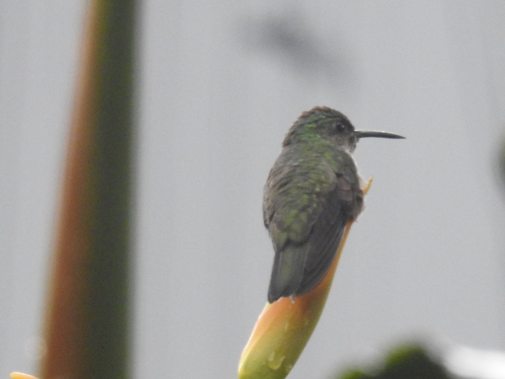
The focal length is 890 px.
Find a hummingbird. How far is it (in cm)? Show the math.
Location: (311, 199)
Endpoints: (287, 296), (333, 109)
Apparent span = sqrt((333 - 287)**2 + (296 - 109)**2) = 193 px
Actual span ~ 7.3 cm
Distance = focal length * actual span / apparent span = 890 * 7.3 / 193 = 33.7 cm
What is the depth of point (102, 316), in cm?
21.4
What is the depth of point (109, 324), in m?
0.214
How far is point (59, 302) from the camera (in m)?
0.216
